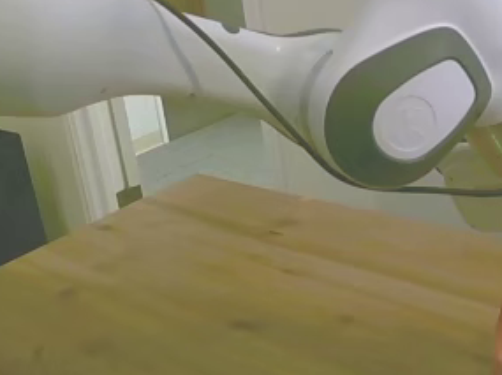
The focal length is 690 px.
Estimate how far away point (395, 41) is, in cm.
41.5
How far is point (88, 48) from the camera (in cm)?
37.0
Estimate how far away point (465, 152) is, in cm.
54.3
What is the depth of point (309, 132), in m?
0.445
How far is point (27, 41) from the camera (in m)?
0.342
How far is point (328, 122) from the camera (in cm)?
41.2
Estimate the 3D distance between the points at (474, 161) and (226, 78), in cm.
20.1
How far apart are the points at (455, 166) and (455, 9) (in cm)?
16.6
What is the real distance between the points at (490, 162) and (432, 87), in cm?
10.7
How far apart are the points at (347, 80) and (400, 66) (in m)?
0.032
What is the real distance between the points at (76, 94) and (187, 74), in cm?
11.4
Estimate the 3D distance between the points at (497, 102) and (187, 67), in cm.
21.3
